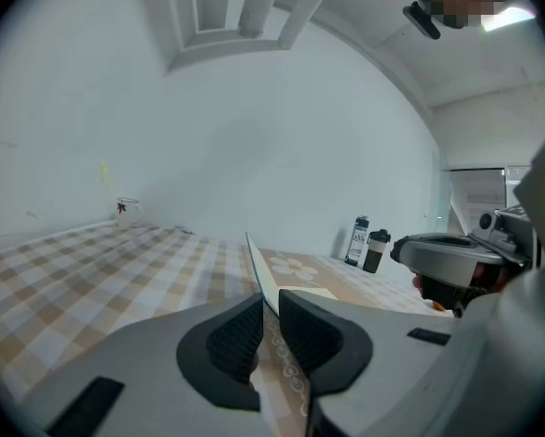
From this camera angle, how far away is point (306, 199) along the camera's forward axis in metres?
0.70

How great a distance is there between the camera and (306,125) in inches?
25.77

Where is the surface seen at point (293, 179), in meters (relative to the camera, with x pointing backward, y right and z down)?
(-0.667, 0.096, -0.183)

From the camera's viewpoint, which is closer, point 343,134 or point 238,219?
point 238,219

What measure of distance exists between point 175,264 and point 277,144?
1.973ft

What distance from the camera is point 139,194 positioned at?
486 millimetres

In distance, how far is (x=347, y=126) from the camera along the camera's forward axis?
0.73m

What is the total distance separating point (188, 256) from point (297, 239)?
488 mm

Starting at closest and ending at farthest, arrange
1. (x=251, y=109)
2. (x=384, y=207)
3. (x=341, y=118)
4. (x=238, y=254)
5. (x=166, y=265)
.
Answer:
(x=166, y=265) < (x=238, y=254) < (x=251, y=109) < (x=341, y=118) < (x=384, y=207)

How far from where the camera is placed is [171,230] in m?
0.51

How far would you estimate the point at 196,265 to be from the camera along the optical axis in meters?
0.34

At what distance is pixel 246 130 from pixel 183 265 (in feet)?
1.87

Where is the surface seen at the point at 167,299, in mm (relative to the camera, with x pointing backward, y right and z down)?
(-194, -170, 132)

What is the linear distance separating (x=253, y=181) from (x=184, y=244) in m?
0.36

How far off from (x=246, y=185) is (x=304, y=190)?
27.1cm

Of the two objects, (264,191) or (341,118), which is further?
(341,118)

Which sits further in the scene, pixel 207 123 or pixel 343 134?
pixel 343 134

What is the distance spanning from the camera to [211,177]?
56.5 cm

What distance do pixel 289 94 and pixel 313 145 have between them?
0.30 meters

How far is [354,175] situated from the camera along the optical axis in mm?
776

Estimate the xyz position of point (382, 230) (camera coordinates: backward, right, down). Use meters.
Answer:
(-0.616, 0.531, 0.060)

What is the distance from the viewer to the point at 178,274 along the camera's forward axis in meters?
0.27

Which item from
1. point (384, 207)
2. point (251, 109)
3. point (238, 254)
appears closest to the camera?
point (238, 254)
